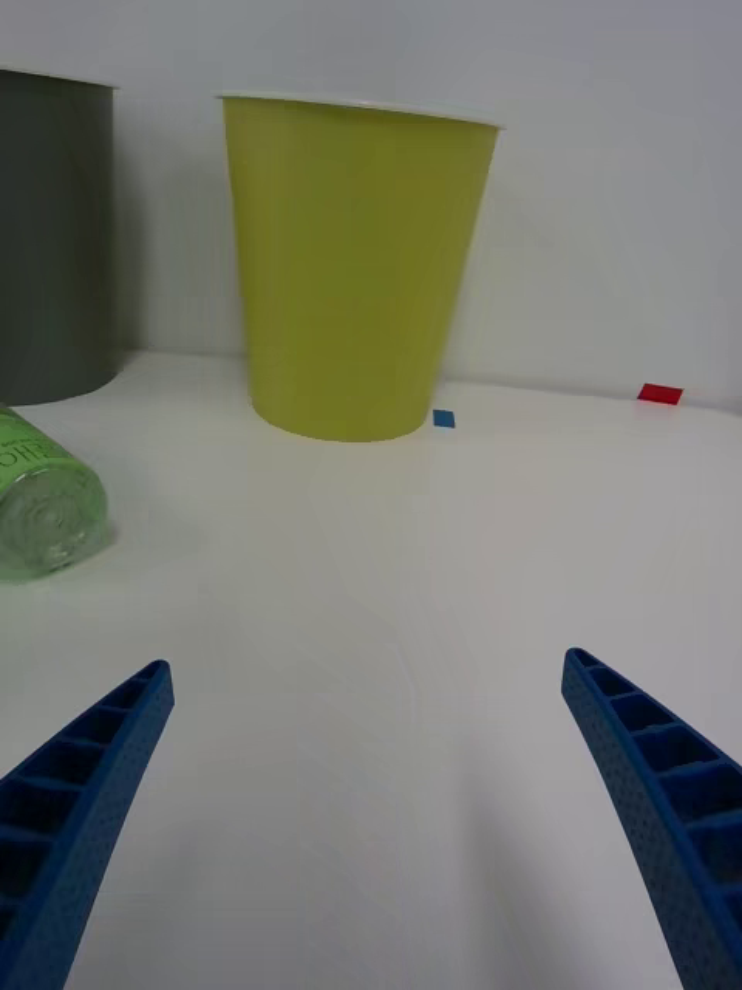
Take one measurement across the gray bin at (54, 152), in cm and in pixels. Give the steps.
Actual size ≈ 22.8 cm
Edges: (57, 79), (57, 399)
Size in the image = 399 - 79 = 320 px
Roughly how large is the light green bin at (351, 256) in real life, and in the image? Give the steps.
Actual size ≈ 22.7 cm
Edges: (335, 438), (361, 103)
Size in the image = √((361 - 335)² + (438 - 103)²) = 336 px
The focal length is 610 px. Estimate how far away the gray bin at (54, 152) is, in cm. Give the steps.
Distance = focal length · actual size / size in the image = 610 · 22.8 / 320 = 43.5 cm
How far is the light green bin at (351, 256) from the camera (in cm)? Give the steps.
Distance = focal length · actual size / size in the image = 610 · 22.7 / 336 = 41.2 cm
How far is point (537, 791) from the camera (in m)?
0.233
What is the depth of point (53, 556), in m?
0.313
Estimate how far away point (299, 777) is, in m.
0.230
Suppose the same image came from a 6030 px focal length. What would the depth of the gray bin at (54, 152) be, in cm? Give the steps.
Distance = focal length · actual size / size in the image = 6030 · 22.8 / 320 = 429.6 cm
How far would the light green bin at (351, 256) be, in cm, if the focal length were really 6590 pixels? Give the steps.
Distance = focal length · actual size / size in the image = 6590 · 22.7 / 336 = 445.2 cm
